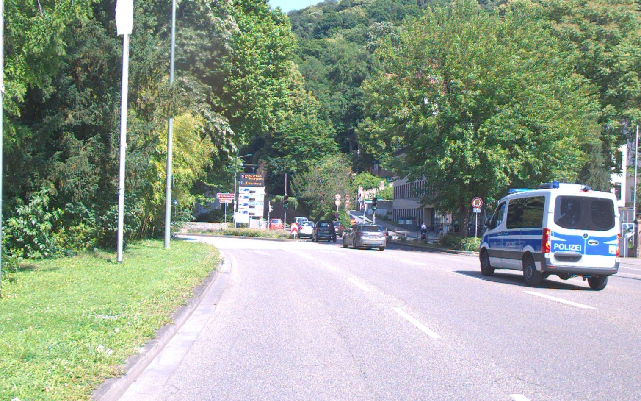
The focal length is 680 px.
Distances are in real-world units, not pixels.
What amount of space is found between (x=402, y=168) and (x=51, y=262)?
27613 mm

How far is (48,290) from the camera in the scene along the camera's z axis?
11.7 metres

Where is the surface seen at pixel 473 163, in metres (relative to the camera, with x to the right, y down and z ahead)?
(8.24, -1.91, 36.85)

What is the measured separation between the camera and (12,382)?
551cm

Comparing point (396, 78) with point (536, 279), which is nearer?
point (536, 279)

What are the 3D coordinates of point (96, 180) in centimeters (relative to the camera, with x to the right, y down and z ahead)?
(-654, -56, 2006)

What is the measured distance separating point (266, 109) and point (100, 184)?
51236 millimetres

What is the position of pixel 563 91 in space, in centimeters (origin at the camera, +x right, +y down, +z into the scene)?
(1536, -652, 4314)

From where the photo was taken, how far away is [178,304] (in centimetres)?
1081

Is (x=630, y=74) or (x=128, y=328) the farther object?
(x=630, y=74)

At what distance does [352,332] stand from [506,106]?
3561 centimetres

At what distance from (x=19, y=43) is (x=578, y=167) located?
120ft

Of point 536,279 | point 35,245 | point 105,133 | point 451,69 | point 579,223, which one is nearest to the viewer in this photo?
point 579,223

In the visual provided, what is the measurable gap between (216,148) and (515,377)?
1557 inches

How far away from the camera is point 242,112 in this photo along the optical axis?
232 feet

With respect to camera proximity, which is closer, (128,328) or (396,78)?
(128,328)

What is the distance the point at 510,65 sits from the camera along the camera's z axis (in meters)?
36.8

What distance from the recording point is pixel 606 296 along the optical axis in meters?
14.8

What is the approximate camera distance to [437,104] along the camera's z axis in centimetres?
3903

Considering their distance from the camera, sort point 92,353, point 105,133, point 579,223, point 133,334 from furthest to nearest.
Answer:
point 105,133, point 579,223, point 133,334, point 92,353

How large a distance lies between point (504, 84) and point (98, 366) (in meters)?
35.4

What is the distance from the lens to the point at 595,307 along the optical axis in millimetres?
12260

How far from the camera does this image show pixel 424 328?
31.3 ft
